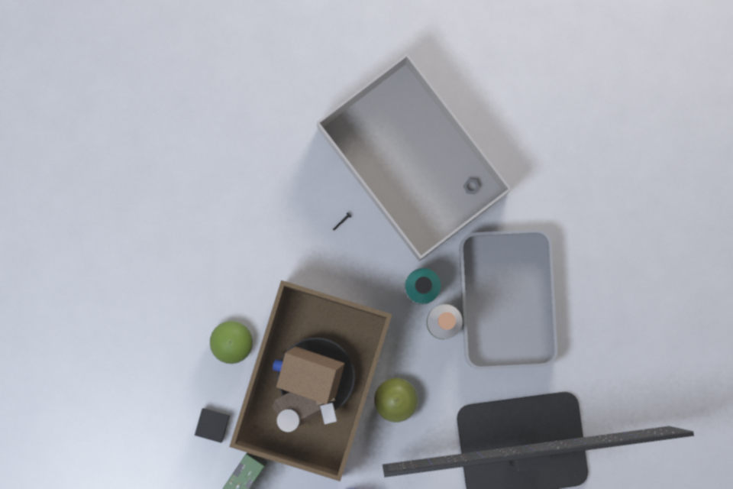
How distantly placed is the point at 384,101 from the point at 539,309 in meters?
0.465

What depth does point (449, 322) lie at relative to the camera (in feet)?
13.456

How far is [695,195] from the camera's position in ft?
14.251

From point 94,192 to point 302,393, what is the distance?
542 millimetres

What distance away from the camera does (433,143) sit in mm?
4344

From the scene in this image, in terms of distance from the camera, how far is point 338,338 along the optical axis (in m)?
4.328

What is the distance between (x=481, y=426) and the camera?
4314mm

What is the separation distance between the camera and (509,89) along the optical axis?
4352 millimetres

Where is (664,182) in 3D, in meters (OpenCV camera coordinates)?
(0.535, -0.110, 4.345)

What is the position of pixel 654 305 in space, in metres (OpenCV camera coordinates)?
(0.516, 0.109, 4.334)

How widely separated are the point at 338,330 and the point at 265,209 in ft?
0.830

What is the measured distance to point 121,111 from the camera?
14.269 feet

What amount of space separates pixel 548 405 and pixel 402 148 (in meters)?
0.528

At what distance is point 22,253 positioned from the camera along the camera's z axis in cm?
433.7
